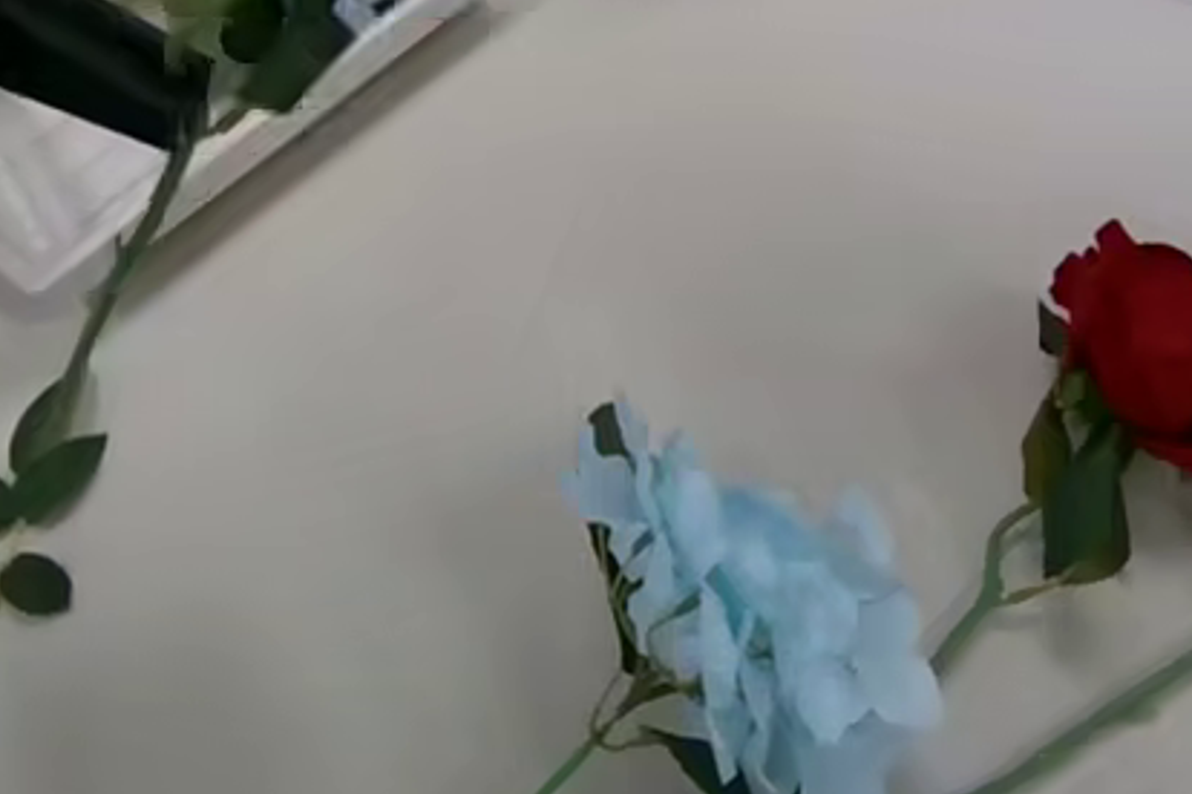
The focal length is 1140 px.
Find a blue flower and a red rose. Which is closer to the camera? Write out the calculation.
Blue flower: at (790, 651), depth ≈ 31.7 cm
Red rose: at (1170, 349), depth ≈ 38.5 cm
Compare the depths: 31.7 < 38.5
Closer: blue flower
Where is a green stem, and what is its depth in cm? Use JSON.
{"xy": [583, 752], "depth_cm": 42.7}
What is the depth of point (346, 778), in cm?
45.3
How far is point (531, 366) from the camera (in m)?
0.536
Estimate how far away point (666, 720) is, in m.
0.427
